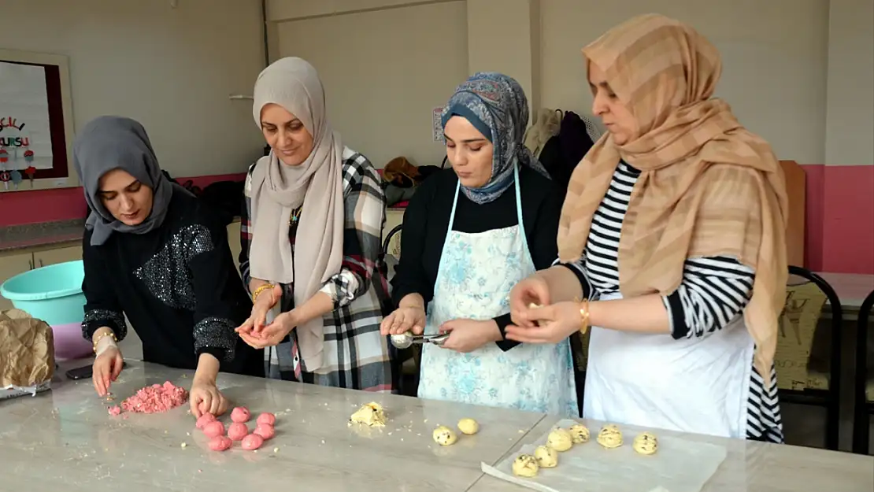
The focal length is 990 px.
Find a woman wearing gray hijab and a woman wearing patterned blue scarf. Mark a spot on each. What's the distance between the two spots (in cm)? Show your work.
Woman wearing gray hijab: pixel (312, 241), depth ≈ 274.1 cm
Woman wearing patterned blue scarf: pixel (481, 259), depth ≈ 255.9 cm
Difference in the image plane ≈ 45.8 cm
Depth difference = 274.1 - 255.9 = 18.2 cm
Distance = √(difference in the image plane² + depth difference²) = √(45.8² + 18.2²) = 49.3 cm
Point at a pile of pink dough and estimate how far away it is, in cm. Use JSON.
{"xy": [153, 399], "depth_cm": 247.3}
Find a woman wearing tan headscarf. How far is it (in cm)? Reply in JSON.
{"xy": [667, 246], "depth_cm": 213.4}
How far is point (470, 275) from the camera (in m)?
2.58
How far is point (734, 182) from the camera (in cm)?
209.7
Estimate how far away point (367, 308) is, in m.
2.85
